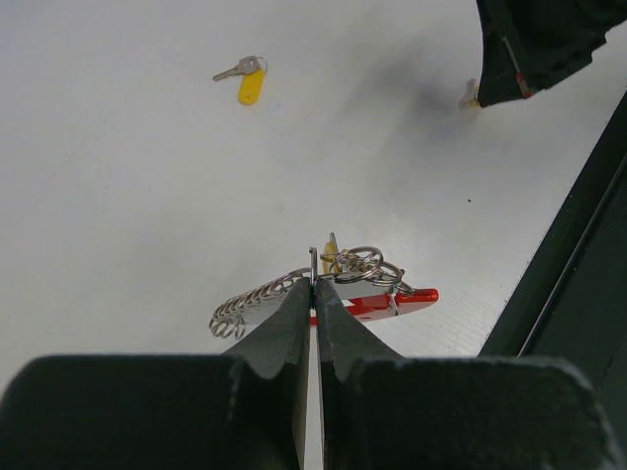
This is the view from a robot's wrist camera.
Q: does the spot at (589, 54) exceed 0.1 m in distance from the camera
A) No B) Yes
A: B
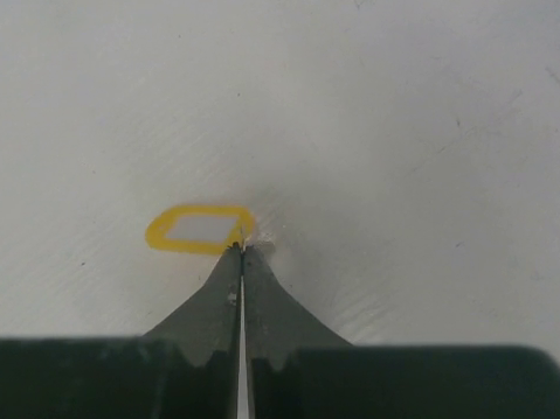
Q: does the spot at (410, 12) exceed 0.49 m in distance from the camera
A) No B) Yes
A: A
